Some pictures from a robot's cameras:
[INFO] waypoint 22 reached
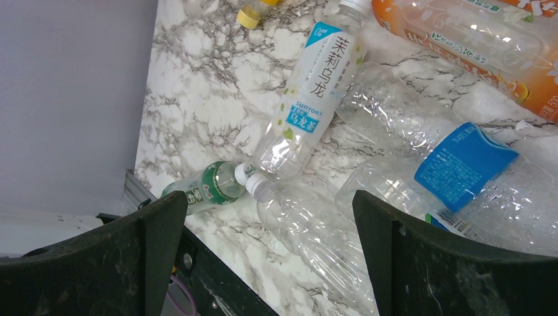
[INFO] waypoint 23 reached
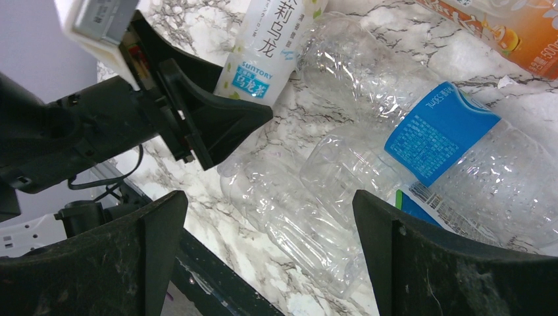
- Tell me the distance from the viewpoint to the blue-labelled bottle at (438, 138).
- 16.6 centimetres
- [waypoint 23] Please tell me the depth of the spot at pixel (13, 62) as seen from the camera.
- 56.4 centimetres
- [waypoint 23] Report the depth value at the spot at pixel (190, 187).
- 45.5 centimetres
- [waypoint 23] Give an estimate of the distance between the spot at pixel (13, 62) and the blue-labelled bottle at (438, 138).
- 76.4 centimetres
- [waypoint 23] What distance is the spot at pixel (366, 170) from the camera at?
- 20.1 centimetres
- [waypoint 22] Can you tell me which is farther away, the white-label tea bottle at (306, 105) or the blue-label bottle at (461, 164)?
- The white-label tea bottle
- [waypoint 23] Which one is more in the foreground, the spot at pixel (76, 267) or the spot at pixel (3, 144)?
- The spot at pixel (76, 267)
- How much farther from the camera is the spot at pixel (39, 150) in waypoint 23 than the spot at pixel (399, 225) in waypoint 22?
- 9.0 centimetres
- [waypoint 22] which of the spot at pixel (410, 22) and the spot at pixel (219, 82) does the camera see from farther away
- The spot at pixel (219, 82)
